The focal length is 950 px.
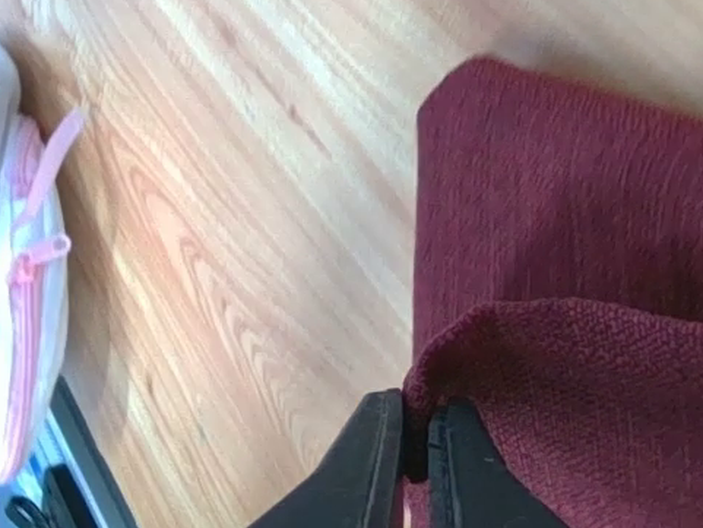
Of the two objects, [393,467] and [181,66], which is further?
[181,66]

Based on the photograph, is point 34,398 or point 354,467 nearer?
point 354,467

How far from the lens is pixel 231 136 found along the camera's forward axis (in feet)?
0.92

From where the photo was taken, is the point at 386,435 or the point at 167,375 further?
the point at 167,375

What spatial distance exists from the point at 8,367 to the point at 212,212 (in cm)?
13.7

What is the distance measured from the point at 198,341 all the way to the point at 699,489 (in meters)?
0.22

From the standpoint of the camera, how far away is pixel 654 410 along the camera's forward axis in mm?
136

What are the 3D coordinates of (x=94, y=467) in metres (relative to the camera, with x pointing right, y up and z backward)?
(-0.126, -0.101, -0.471)

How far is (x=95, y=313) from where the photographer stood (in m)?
0.42

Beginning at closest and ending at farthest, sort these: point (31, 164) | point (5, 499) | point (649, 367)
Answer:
point (649, 367)
point (31, 164)
point (5, 499)

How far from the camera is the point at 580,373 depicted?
141 mm

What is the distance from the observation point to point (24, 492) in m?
0.54

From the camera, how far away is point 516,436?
0.15 meters

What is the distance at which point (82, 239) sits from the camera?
0.41 metres

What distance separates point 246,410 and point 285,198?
8.2 centimetres

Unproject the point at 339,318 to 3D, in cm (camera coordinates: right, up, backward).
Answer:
(-0.3, -1.4, -24.8)

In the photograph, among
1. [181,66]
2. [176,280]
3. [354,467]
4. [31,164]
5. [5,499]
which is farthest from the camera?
[5,499]

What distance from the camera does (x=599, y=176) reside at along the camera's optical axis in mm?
148

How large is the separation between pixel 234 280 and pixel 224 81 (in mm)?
61

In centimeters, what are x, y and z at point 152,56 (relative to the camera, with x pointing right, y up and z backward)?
(-6.4, 6.7, -31.4)

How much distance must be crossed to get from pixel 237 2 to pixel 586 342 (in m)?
0.16

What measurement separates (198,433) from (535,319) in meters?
0.23

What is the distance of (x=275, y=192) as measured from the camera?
0.866 ft
